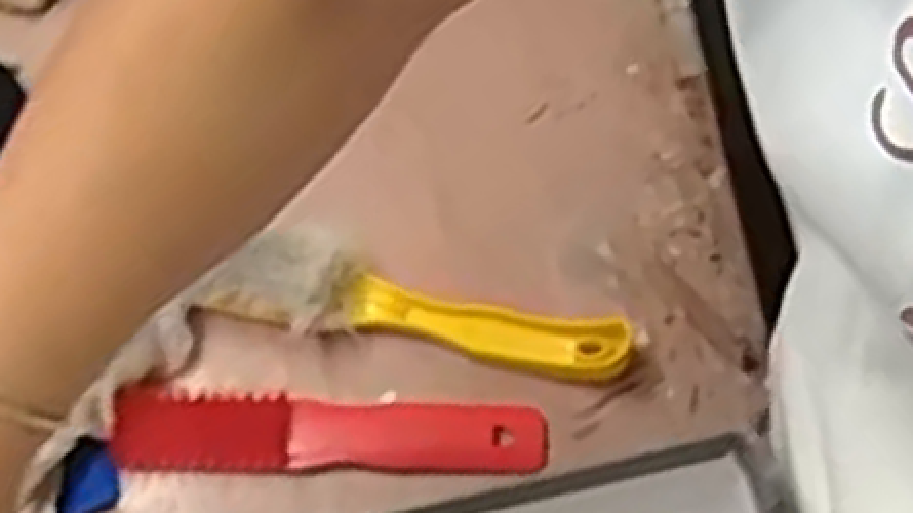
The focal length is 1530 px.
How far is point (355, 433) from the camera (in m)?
0.67
